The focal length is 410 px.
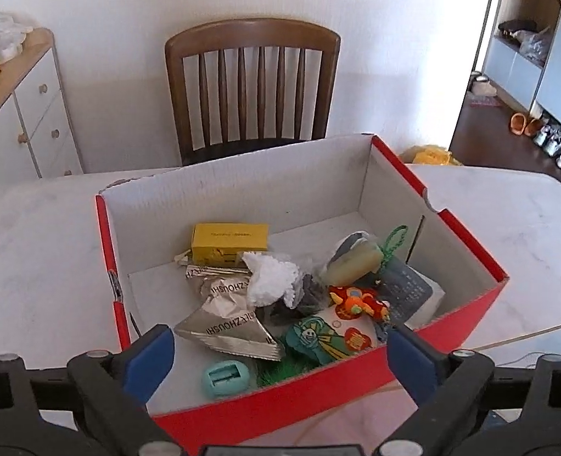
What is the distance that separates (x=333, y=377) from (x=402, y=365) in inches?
5.31

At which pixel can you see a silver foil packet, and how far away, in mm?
[225, 325], 325 mm

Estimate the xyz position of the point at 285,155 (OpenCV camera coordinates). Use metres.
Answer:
(0.004, -0.069, 0.390)

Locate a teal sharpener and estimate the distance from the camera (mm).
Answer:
(225,377), 314 mm

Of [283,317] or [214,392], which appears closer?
[214,392]

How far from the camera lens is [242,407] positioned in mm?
222

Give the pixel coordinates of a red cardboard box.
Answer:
(343, 390)

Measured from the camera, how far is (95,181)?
50.8 centimetres

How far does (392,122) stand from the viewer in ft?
4.33

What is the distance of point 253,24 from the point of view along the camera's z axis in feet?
3.14

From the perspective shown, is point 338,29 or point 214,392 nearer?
point 214,392

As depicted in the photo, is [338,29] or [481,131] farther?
[481,131]

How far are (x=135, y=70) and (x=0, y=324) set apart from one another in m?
0.90

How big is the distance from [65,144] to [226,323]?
974 millimetres

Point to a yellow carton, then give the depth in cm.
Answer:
(230, 243), 37.5 cm

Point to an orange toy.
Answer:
(356, 300)

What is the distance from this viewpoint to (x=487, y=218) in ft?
1.62

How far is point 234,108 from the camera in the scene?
44.26 inches

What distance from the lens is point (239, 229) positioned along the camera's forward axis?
38.6 cm

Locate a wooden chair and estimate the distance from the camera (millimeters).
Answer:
(261, 86), 1095 millimeters

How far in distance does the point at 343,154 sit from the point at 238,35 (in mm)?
711

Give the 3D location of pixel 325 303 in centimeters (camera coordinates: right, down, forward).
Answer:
(3.8, 6.3, 33.8)

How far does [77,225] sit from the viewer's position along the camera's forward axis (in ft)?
1.48
